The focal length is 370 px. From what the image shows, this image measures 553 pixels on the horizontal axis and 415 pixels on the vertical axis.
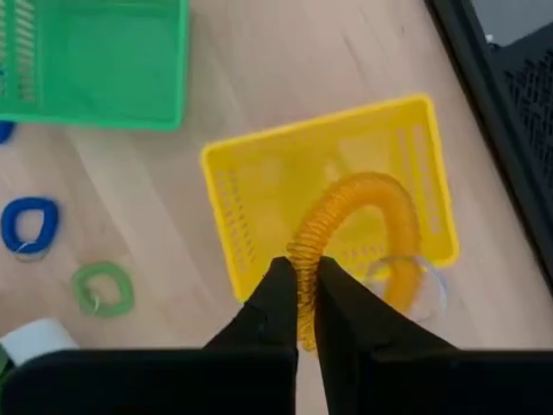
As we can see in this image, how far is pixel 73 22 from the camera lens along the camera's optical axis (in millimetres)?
294

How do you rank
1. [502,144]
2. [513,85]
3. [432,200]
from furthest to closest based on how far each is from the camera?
[513,85], [502,144], [432,200]

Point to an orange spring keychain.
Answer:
[356, 219]

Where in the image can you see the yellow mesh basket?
(242,201)

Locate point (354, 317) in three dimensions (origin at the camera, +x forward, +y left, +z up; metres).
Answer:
(0.069, -0.014, -0.020)

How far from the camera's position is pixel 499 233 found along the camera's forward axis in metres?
0.30

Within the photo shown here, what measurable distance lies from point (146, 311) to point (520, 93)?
578 millimetres

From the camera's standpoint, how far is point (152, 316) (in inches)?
12.77

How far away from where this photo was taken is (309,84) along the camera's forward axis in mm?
295

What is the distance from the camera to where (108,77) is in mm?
300

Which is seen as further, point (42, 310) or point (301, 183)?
point (42, 310)

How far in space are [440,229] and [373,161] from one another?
2.80 inches

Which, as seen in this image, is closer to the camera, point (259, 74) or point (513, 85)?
point (259, 74)

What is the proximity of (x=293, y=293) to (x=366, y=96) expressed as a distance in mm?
248

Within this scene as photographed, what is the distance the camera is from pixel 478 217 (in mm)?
300

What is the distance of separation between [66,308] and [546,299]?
0.41 m

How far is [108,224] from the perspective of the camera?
1.034 feet

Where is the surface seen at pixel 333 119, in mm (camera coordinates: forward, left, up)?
(241, -36, 57)

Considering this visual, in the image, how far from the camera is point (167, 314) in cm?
32.4
